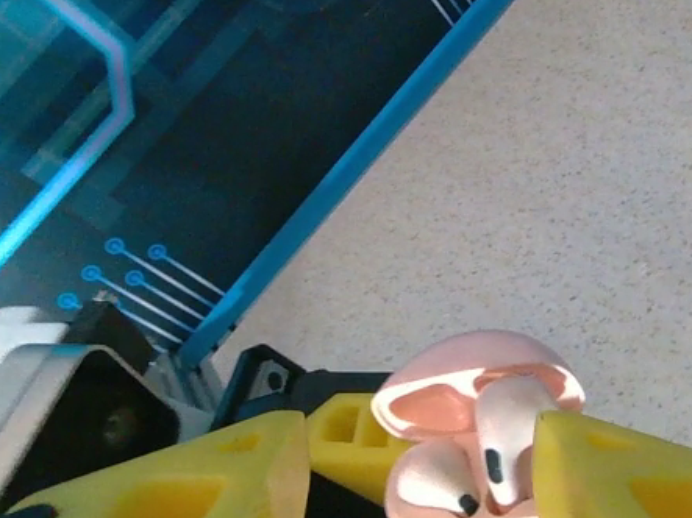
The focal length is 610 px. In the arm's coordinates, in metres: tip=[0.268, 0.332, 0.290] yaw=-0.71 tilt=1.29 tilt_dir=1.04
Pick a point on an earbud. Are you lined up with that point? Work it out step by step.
Earbud: pixel (510, 403)
Where the gripper would land if lowered vertically: (519, 505)
Error right in the picture ≈ 0.002 m
Error up in the picture ≈ 0.018 m
Picture right, in the arm's axes = (cos(yaw), sin(yaw)) = (cos(-0.71), sin(-0.71)) = (0.758, -0.652)
Picture up, in the arm's axes = (-sin(yaw), cos(yaw)) = (0.652, 0.758)
Move = error right × picture right + error up × picture up = 0.002 × (0.758, -0.652) + 0.018 × (0.652, 0.758) = (0.013, 0.012) m
Target = tip + move = (0.268, 0.332) + (0.013, 0.012) = (0.281, 0.344) m
Distance to move = √(0.013² + 0.012²) = 0.018 m
Lined up (within 0.02 m)? 0.018 < 0.02, so yes
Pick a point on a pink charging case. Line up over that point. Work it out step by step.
Pink charging case: pixel (424, 403)
Where the gripper would land if lowered vertically: (519, 505)
Error right in the picture ≈ -0.017 m
Error up in the picture ≈ 0.023 m
Picture right, in the arm's axes = (cos(yaw), sin(yaw)) = (cos(-0.71), sin(-0.71)) = (0.758, -0.652)
Picture up, in the arm's axes = (-sin(yaw), cos(yaw)) = (0.652, 0.758)
Move = error right × picture right + error up × picture up = -0.017 × (0.758, -0.652) + 0.023 × (0.652, 0.758) = (0.002, 0.029) m
Target = tip + move = (0.268, 0.332) + (0.002, 0.029) = (0.270, 0.361) m
Distance to move = √(0.002² + 0.029²) = 0.029 m
Lined up before the move (within 0.02 m)? 0.029 ≥ 0.02, so no
